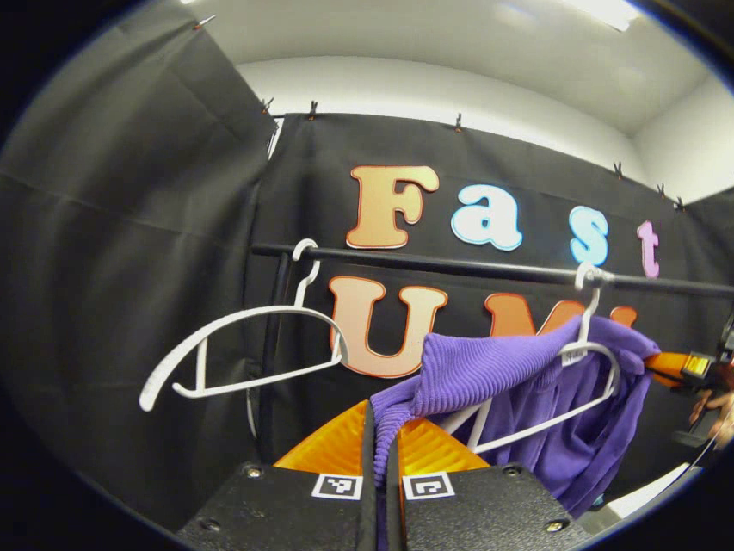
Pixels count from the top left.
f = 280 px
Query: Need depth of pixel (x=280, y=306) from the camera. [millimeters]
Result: roughly 284 millimeters
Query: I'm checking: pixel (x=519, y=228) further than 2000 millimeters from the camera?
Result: no
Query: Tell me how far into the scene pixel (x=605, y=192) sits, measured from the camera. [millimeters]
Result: roughly 737 millimeters
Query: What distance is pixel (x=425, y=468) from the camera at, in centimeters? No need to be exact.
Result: roughly 7 centimeters
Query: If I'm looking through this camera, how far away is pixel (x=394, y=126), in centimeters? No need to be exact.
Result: roughly 87 centimeters
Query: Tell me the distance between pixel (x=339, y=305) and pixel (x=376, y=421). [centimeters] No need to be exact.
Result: roughly 61 centimeters
